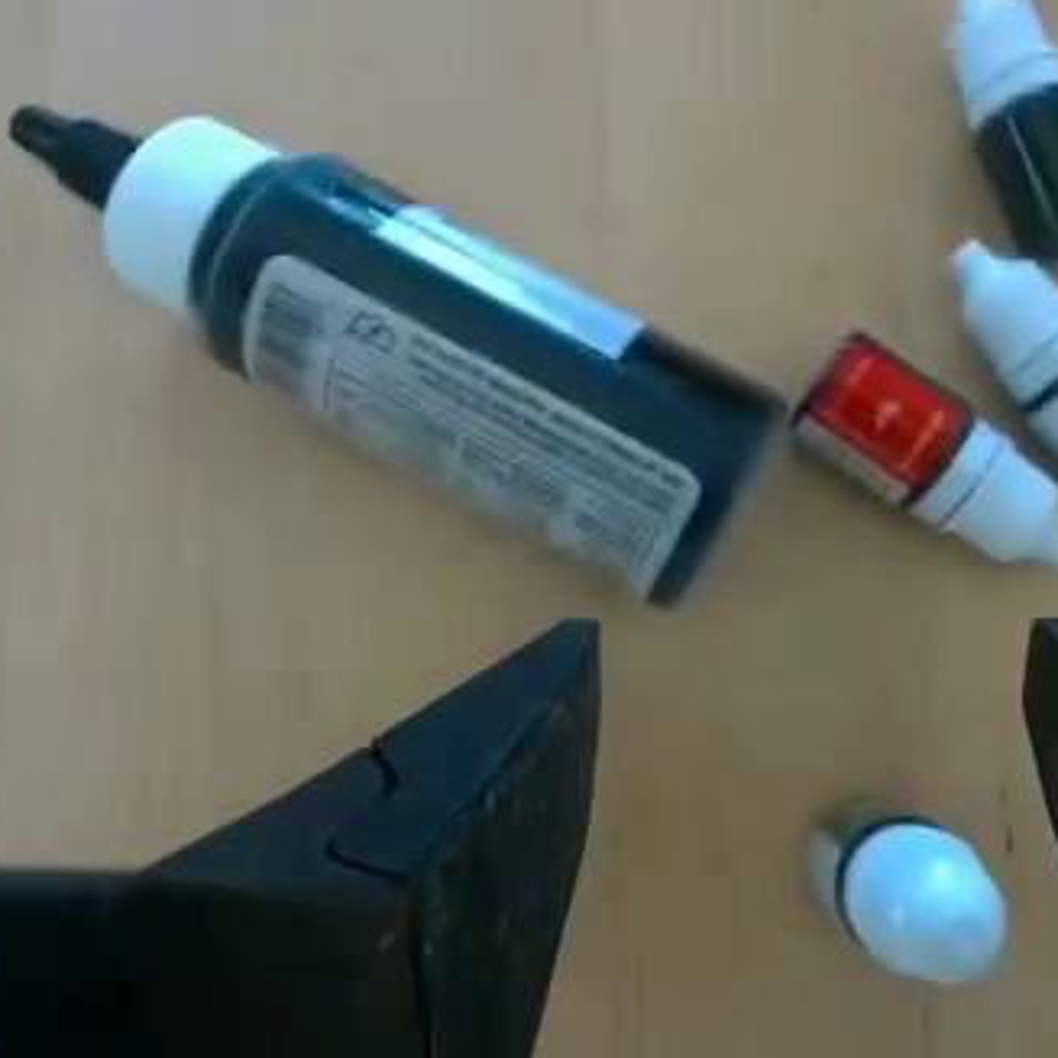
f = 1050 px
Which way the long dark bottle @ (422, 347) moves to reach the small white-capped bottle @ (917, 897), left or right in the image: right.
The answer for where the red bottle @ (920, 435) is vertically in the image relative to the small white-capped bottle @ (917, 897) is up.
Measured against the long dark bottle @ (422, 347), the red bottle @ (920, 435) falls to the right in the image.
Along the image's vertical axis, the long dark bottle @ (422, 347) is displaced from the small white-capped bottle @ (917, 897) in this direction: up.
